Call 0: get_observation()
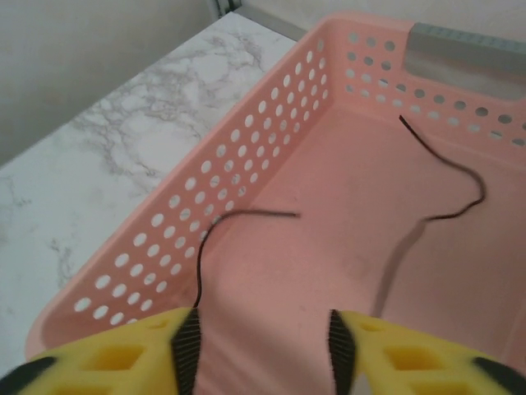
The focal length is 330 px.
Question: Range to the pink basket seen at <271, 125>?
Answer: 24.1 centimeters

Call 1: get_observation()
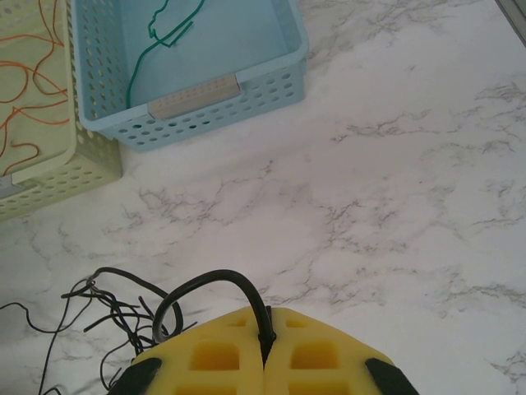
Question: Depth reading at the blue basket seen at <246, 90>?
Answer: 28.9 centimeters

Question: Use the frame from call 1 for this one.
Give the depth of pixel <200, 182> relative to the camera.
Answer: 33.8 centimeters

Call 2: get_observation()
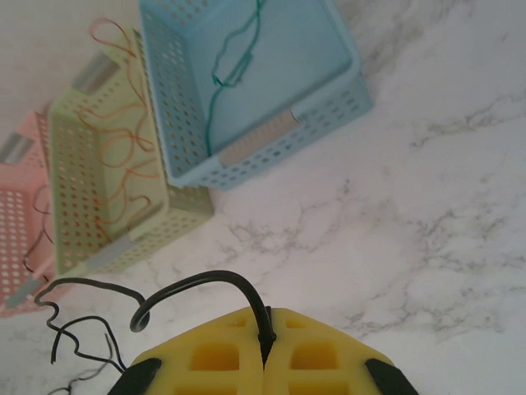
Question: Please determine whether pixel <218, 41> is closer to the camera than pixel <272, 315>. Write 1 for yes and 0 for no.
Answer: 0

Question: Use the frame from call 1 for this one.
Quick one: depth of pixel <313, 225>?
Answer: 30.3 centimeters

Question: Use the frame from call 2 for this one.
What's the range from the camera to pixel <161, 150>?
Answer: 34.5 centimeters

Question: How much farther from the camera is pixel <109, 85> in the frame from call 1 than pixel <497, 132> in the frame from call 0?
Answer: 11.8 centimeters

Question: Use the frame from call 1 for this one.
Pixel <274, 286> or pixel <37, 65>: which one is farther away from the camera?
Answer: pixel <37, 65>

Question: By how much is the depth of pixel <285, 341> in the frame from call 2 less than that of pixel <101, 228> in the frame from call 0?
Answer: 21.7 centimeters

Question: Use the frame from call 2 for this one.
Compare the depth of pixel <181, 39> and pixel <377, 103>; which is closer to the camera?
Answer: pixel <377, 103>

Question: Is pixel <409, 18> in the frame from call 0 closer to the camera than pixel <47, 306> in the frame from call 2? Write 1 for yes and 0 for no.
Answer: 1

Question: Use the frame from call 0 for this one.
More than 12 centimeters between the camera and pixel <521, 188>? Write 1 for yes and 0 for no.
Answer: 1

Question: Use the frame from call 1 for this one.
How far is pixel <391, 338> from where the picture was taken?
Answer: 26.6 centimeters

